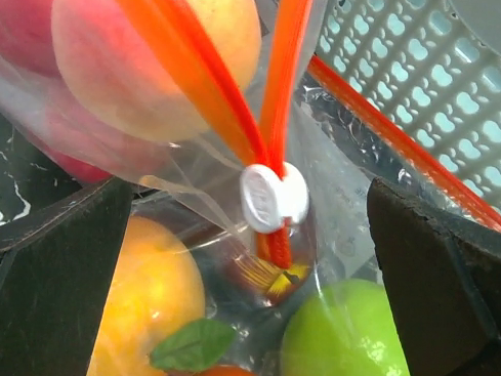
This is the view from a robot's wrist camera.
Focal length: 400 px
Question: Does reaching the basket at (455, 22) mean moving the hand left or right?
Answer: Right

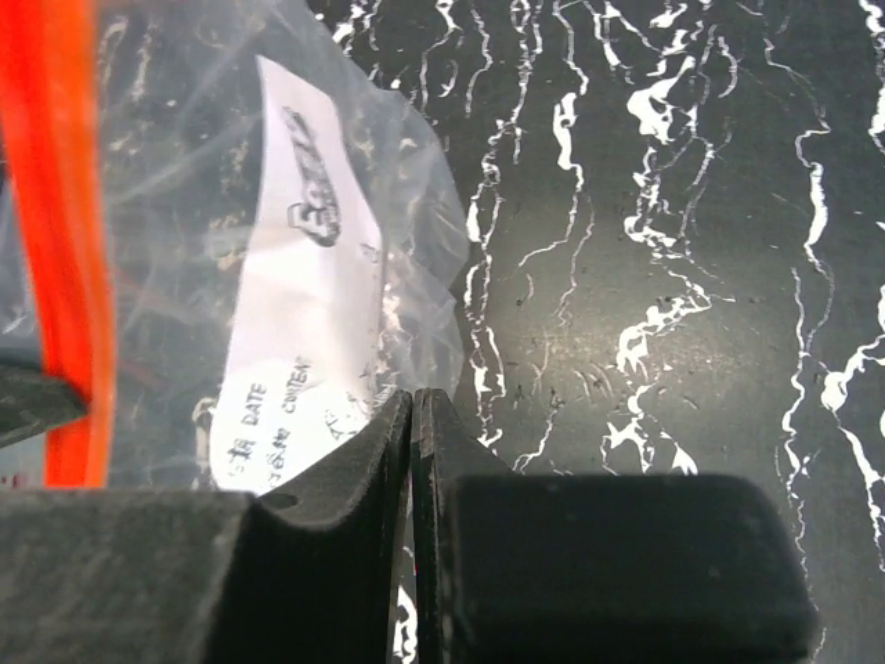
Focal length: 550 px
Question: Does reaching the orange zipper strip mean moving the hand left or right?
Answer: Left

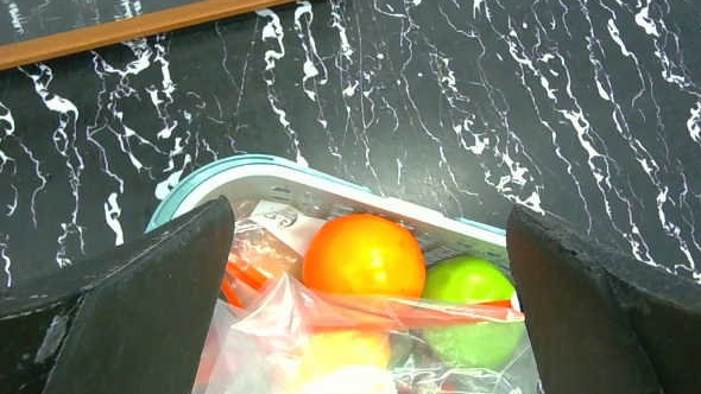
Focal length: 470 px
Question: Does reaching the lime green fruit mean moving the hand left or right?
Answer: Right

